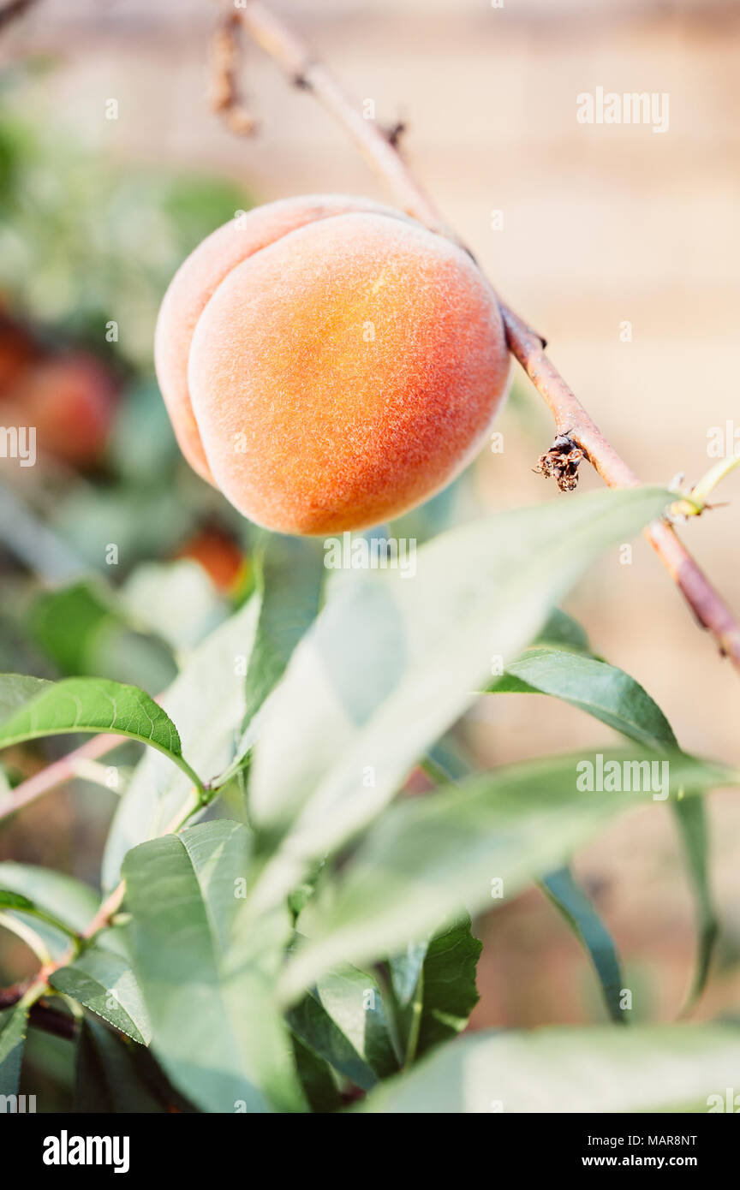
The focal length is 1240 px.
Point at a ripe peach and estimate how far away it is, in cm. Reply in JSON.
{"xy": [330, 363], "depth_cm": 22.6}
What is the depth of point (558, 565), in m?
0.170
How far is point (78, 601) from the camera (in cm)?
33.7
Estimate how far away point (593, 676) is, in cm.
22.1
